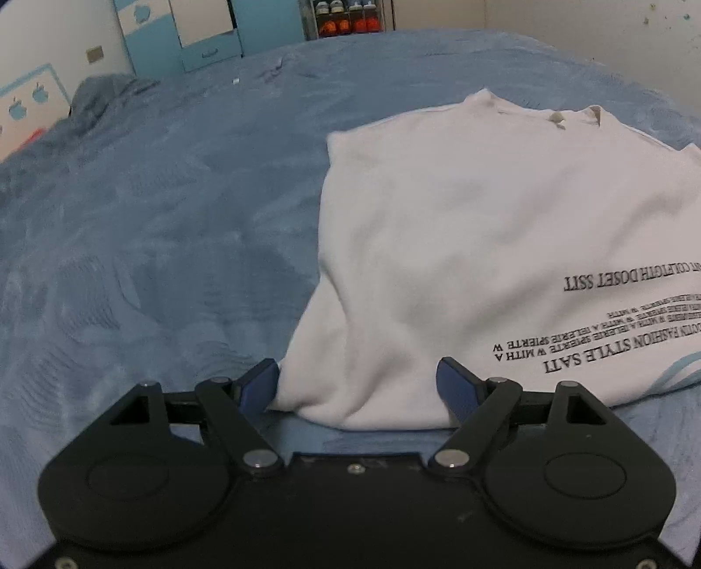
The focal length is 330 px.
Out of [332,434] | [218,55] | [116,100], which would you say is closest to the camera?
[332,434]

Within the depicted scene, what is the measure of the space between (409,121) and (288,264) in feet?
0.783

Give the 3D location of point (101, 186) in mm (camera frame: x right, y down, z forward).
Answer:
(-421, -168, 401)

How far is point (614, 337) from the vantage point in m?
0.144

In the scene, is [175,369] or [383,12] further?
[383,12]

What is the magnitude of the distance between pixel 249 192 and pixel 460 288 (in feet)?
0.721

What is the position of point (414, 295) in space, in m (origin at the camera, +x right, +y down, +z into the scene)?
(0.031, 0.004, 0.177)

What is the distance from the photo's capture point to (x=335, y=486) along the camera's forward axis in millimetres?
54

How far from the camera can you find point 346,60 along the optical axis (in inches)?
25.34

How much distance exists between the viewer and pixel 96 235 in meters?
0.301

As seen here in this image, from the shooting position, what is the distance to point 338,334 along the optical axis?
0.169 m

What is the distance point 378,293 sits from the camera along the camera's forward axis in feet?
0.595

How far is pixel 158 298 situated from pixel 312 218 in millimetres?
132

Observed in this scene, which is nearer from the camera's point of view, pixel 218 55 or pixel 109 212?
pixel 109 212

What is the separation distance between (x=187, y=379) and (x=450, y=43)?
0.995 metres

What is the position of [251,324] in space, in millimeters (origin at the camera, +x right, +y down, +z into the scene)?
(-64, 22, 191)

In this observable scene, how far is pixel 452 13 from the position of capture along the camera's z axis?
1.782 metres

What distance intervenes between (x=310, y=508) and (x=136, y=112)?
104.2cm

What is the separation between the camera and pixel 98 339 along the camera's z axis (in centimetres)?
19.1

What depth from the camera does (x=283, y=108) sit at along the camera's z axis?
18.02 inches

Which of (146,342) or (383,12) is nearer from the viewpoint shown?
(146,342)

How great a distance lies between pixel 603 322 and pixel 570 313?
2.4cm

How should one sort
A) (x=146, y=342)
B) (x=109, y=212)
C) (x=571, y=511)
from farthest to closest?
(x=109, y=212) > (x=146, y=342) > (x=571, y=511)
